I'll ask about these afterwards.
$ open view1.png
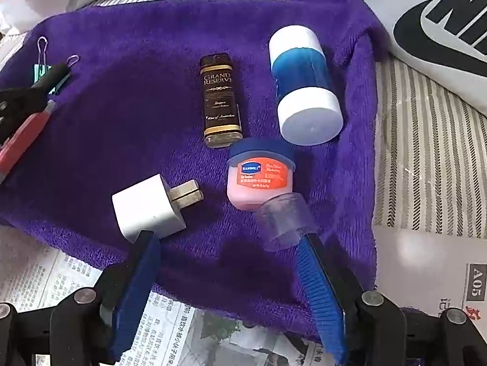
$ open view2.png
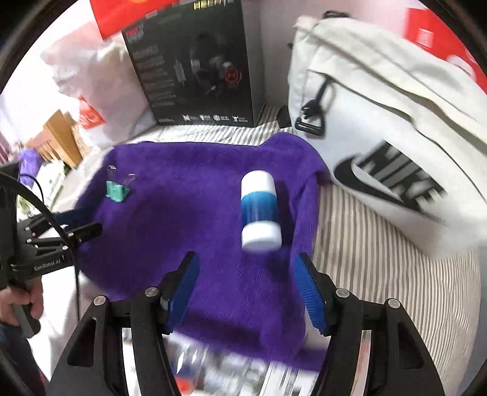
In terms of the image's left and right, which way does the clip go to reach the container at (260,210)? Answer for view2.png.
right
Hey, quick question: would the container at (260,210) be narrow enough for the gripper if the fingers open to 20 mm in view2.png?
no
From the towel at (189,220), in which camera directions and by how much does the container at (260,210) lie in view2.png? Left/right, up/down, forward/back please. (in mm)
right: 78, up: 11 and back: 40
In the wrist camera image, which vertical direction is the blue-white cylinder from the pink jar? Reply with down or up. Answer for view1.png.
up
